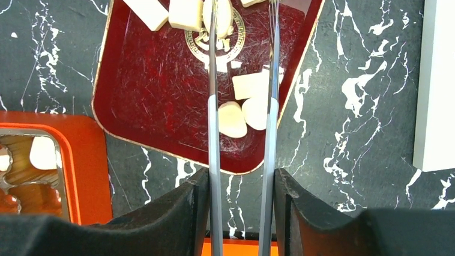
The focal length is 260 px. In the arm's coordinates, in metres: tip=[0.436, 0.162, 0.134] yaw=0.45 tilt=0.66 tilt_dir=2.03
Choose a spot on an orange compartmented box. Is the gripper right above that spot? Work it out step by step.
Orange compartmented box: pixel (53, 179)
Spot straight below the gripper: (246, 135)
Offset right in the image ≈ -0.165 m
Offset up in the image ≈ -0.028 m
Image right, in the arm's axes = (cos(yaw), sin(yaw)) = (cos(0.45), sin(0.45)) = (0.900, 0.435)
Image up, in the arm's axes = (-sin(yaw), cos(yaw)) = (-0.435, 0.900)
Move = offset right × image right + offset up × image up = -0.165 × (0.900, 0.435) + (-0.028) × (-0.435, 0.900) = (-0.136, -0.097) m
New position = tip + move = (0.436, 0.162) + (-0.136, -0.097) = (0.300, 0.065) m
Length of the move = √((-0.136)² + (-0.097)²) = 0.167 m
Lined up (within 0.02 m)? 0.167 ≥ 0.02, so no
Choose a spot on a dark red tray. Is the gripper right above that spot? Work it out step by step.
Dark red tray: pixel (150, 88)
Spot straight below the gripper: (246, 135)
Offset right in the image ≈ -0.092 m
Offset up in the image ≈ 0.047 m
Image right, in the arm's axes = (cos(yaw), sin(yaw)) = (cos(0.45), sin(0.45)) = (0.900, 0.435)
Image up, in the arm's axes = (-sin(yaw), cos(yaw)) = (-0.435, 0.900)
Move = offset right × image right + offset up × image up = -0.092 × (0.900, 0.435) + 0.047 × (-0.435, 0.900) = (-0.103, 0.002) m
New position = tip + move = (0.436, 0.162) + (-0.103, 0.002) = (0.333, 0.164) m
Length of the move = √((-0.103)² + 0.002²) = 0.103 m
Lined up (within 0.02 m)? 0.103 ≥ 0.02, so no
